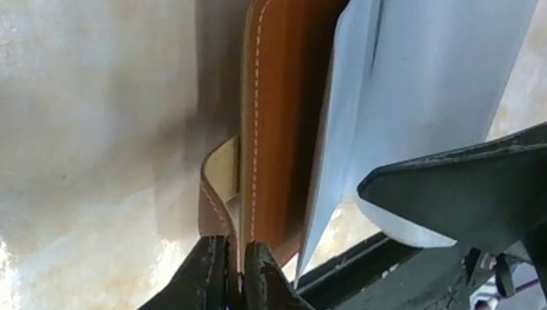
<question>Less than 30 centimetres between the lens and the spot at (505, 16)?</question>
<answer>Yes.</answer>
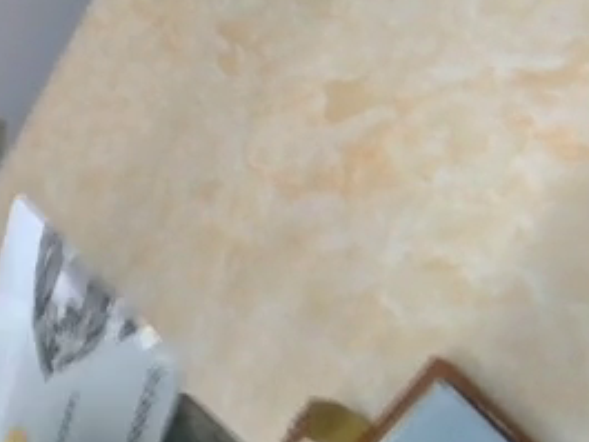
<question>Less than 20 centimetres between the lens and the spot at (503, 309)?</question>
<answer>No.</answer>
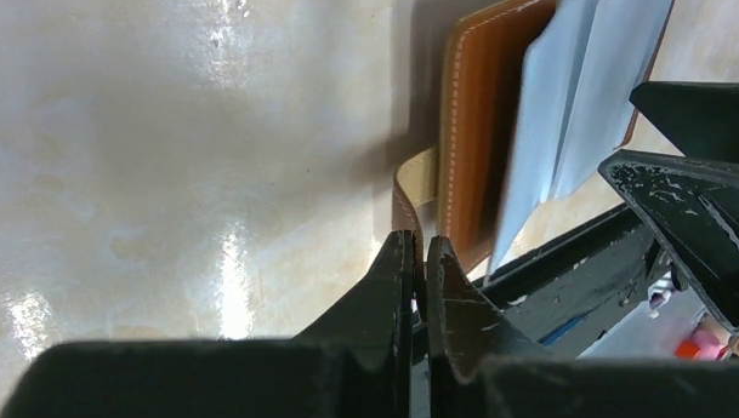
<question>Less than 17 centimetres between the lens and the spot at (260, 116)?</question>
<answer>Yes.</answer>
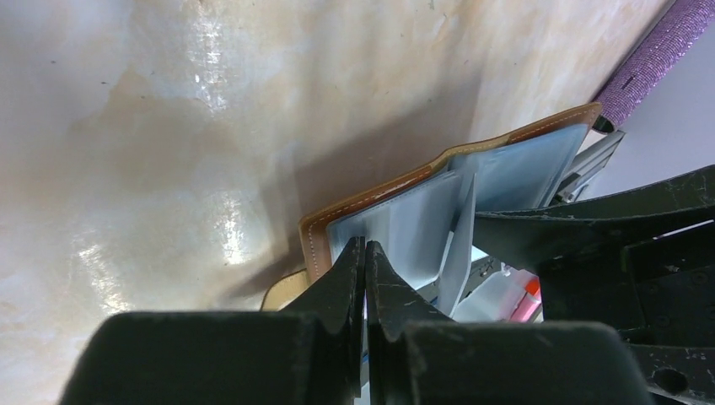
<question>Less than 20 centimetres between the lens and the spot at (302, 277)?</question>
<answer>Yes.</answer>
